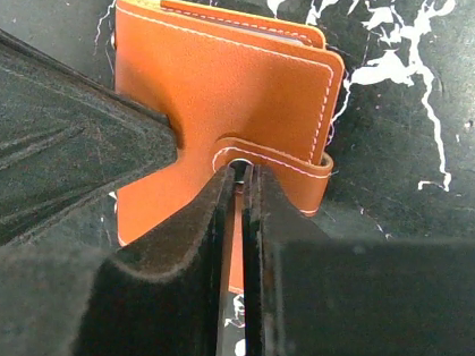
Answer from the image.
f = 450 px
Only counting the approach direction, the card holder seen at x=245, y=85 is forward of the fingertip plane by 1.6 cm.
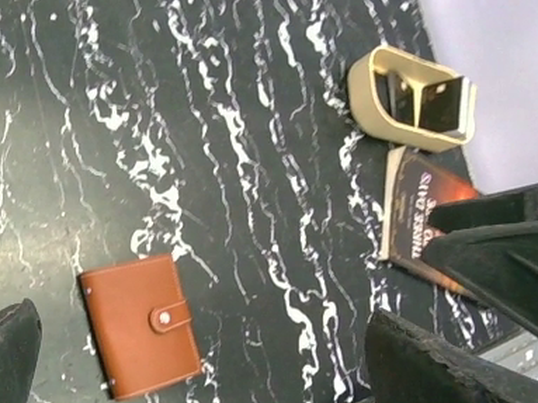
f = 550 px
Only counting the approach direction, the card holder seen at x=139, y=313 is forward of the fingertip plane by 16.1 cm.
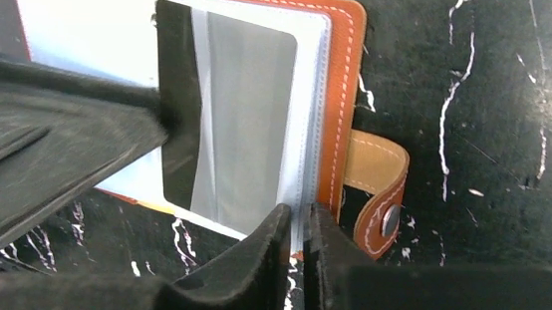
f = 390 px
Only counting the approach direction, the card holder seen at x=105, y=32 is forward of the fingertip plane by 5.8 cm.
